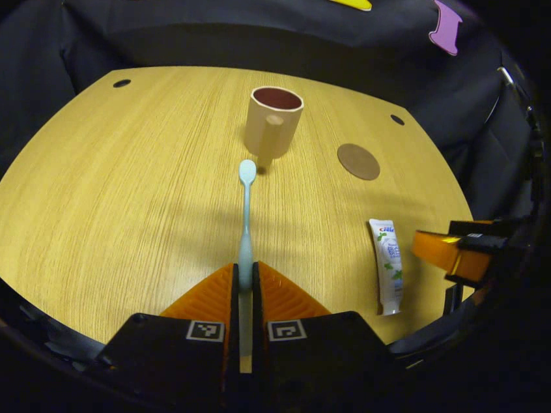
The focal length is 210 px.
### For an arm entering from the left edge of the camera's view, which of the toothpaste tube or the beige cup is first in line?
the beige cup

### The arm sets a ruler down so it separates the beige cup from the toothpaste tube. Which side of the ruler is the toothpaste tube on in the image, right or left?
right

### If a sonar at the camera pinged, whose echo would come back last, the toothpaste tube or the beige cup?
the beige cup

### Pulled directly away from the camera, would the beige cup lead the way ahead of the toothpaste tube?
yes

